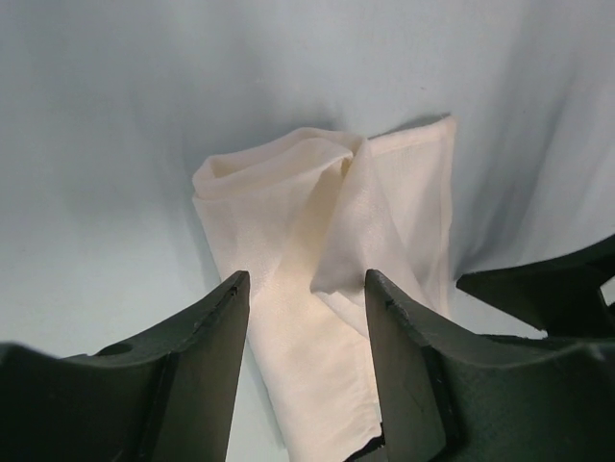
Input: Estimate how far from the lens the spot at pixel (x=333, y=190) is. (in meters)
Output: about 0.174 meters
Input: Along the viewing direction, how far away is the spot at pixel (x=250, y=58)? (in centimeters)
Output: about 14.8 centimeters
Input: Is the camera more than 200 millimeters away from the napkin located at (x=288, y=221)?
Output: no
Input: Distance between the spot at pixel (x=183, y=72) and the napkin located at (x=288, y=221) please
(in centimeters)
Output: about 7.4 centimeters
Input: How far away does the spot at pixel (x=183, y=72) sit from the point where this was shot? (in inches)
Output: about 5.5 inches
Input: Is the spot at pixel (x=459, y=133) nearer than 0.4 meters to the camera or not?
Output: yes
